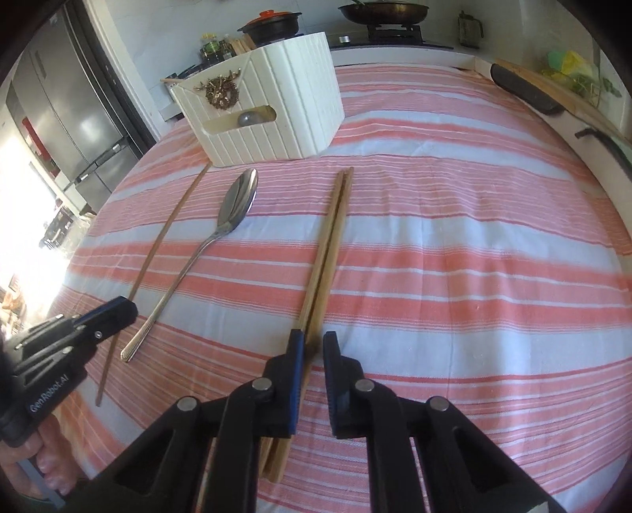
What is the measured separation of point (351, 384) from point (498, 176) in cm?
21.5

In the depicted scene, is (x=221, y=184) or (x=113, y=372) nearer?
(x=113, y=372)

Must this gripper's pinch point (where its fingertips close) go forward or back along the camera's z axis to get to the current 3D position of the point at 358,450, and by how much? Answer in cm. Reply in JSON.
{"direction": "back", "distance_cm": 3.6}

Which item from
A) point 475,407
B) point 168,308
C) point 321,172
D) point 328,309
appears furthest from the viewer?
point 321,172

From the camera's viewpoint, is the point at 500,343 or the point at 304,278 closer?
the point at 500,343

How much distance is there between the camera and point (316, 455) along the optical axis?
0.10 meters

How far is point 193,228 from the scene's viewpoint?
0.696 ft

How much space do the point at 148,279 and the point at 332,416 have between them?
208 mm

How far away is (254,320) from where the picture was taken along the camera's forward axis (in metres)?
0.14

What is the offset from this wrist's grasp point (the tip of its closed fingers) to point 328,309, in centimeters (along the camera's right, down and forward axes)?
(0.8, -1.5, 0.8)

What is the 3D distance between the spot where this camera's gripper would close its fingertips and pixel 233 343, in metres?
0.05

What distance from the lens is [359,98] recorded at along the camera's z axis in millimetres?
297

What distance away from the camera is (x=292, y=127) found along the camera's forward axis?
19.7 centimetres

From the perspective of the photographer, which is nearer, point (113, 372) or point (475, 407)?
point (475, 407)

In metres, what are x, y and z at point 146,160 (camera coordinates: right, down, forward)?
(-0.376, -0.256, 0.413)

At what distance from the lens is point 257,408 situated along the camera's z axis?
2.59 inches

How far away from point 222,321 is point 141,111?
0.89 metres

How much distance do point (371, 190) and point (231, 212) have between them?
11.6cm

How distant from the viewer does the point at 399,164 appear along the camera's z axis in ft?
0.62

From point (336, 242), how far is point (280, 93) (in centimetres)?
14.1

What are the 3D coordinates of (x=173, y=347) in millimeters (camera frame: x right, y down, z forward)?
(-99, 53, 147)

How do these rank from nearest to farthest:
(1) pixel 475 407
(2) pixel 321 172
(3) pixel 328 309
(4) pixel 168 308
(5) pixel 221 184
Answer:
(1) pixel 475 407, (3) pixel 328 309, (4) pixel 168 308, (2) pixel 321 172, (5) pixel 221 184

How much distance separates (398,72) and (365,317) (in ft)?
1.80

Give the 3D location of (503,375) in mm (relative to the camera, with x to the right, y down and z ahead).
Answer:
(100, 54, 89)

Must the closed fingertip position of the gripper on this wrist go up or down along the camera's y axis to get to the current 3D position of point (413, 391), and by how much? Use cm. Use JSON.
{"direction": "down", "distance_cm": 2.2}

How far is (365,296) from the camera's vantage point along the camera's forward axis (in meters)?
0.14

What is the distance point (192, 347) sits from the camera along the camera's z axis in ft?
0.47
